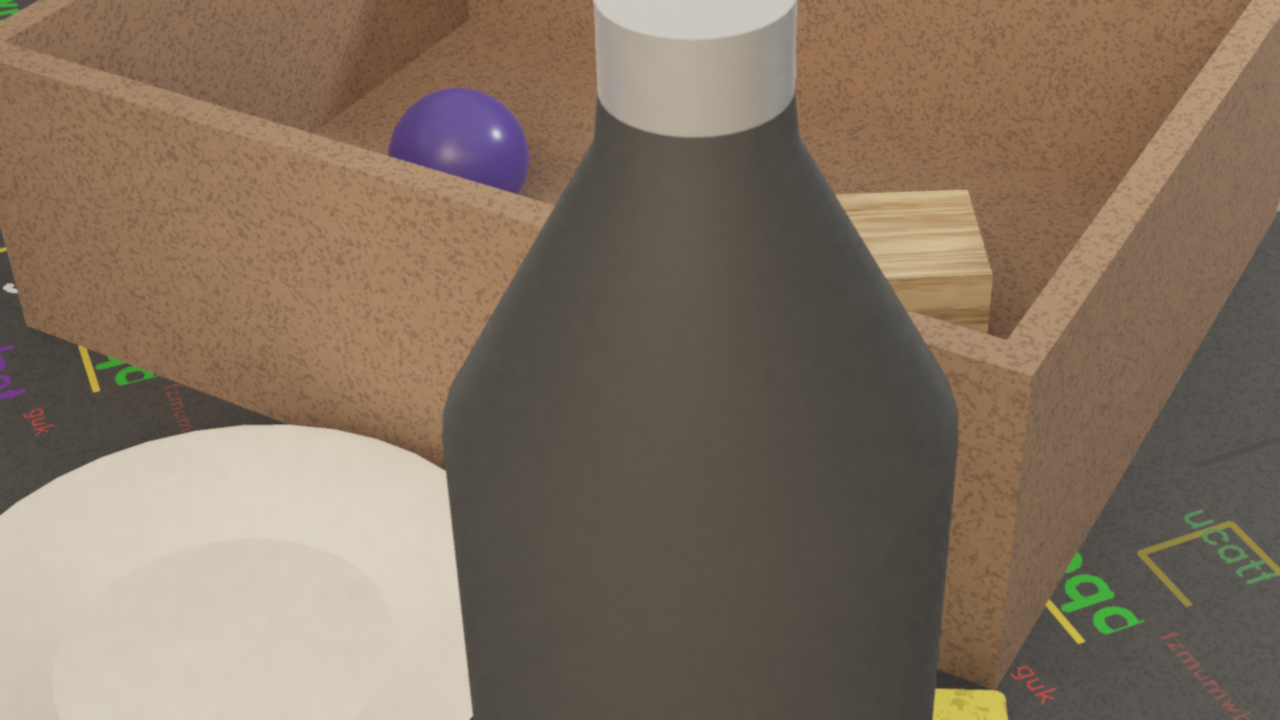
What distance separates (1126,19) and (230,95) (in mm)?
363

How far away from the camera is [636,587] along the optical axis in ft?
0.998

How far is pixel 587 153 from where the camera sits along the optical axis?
1.012 ft

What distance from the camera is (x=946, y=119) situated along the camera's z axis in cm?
84.6

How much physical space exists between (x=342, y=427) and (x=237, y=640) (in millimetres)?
103

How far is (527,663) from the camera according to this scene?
0.328 m

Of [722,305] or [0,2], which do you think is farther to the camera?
[0,2]

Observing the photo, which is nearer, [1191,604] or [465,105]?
[1191,604]

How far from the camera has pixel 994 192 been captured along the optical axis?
81.9cm

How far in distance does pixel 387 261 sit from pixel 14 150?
0.543ft

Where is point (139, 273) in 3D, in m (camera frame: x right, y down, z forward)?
(-0.180, -0.031, 0.709)

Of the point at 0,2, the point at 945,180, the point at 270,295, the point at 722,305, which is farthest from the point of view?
the point at 0,2

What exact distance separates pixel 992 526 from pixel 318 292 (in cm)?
24.1

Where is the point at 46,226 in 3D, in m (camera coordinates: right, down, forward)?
(-0.217, -0.049, 0.723)

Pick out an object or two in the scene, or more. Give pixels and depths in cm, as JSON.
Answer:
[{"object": "ball", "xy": [464, 138], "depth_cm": 76.9}]

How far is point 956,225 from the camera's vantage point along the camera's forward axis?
71.4 centimetres

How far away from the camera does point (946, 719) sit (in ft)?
1.804

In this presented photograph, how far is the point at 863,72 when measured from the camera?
2.804 ft
